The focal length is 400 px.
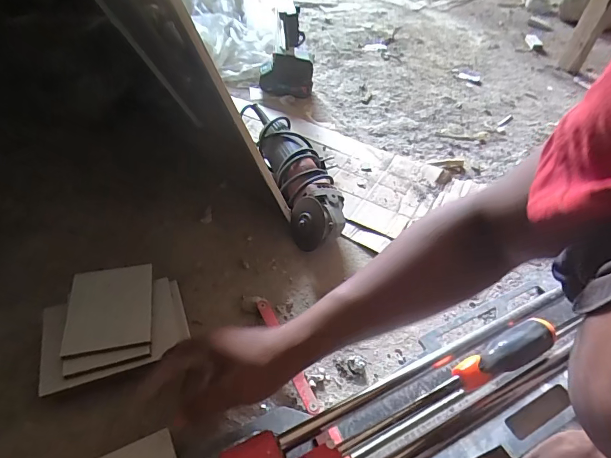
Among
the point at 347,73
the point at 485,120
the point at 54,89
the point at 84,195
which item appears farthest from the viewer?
the point at 347,73

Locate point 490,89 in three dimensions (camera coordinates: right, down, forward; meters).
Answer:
(0.474, -0.356, 1.022)

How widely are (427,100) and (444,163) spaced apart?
0.250 meters

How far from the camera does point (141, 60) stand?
0.655 meters

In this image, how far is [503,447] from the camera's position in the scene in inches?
15.90

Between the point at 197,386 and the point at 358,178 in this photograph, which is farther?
the point at 358,178

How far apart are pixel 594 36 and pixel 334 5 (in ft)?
2.799

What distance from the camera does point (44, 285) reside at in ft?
1.765

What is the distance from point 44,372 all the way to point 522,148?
2.942 ft

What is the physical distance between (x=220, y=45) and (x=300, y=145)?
1.807 ft

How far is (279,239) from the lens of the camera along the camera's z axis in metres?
0.608

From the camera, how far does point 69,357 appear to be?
0.400m

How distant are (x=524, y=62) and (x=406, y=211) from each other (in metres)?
0.831

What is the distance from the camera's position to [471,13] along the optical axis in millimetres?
1522

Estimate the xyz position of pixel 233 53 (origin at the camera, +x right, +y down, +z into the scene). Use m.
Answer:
(-0.185, -0.451, 1.026)

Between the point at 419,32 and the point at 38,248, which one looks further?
the point at 419,32

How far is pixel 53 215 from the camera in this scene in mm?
609

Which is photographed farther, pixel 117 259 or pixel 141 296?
pixel 117 259

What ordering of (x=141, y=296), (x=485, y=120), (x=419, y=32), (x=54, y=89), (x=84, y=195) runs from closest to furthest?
(x=141, y=296) → (x=84, y=195) → (x=54, y=89) → (x=485, y=120) → (x=419, y=32)

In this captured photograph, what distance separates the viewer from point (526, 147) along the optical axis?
2.772ft

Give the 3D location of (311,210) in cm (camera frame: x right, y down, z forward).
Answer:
(0.9, -2.5, 55.6)

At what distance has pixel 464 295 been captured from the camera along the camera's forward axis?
0.358 meters

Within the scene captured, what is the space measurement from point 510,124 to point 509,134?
55 mm
